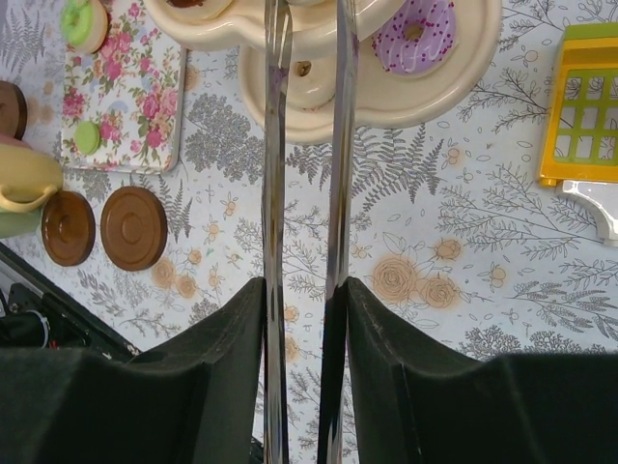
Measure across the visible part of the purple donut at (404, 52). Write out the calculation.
Actual size ~ 6.5 cm
Edges: (373, 37), (454, 37)
Size in the image = 454 - 373 = 81 px
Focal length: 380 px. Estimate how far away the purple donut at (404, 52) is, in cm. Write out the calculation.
Distance from the camera = focal length * actual size / size in the image = 380 * 6.5 / 81 = 30.5 cm
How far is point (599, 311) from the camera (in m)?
0.287
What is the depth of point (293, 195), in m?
0.396
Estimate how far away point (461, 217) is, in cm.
32.7
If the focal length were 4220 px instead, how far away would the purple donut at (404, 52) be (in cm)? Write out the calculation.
Distance from the camera = focal length * actual size / size in the image = 4220 * 6.5 / 81 = 338.6 cm
